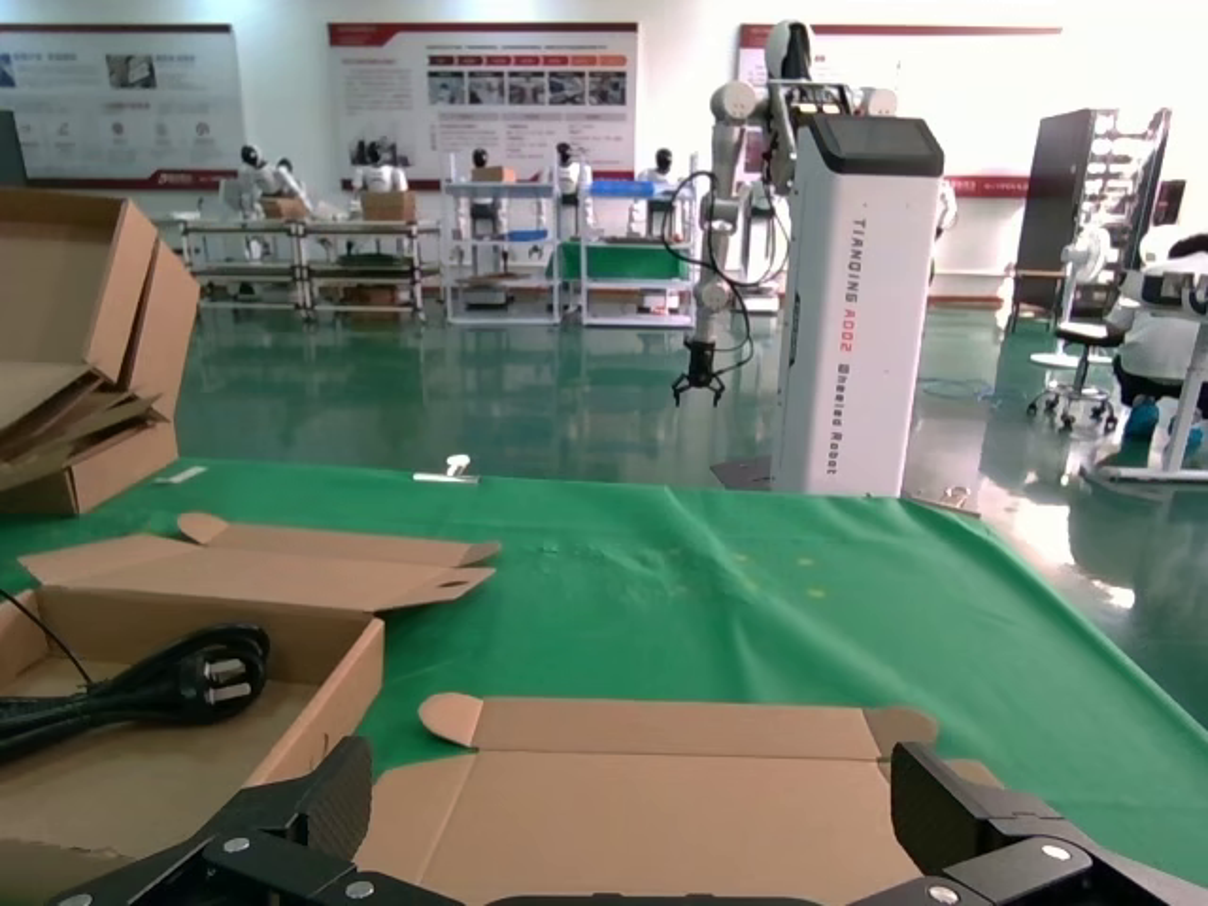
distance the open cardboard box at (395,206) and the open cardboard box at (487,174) about 71.4 centimetres
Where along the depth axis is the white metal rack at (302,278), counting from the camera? about 560.3 centimetres
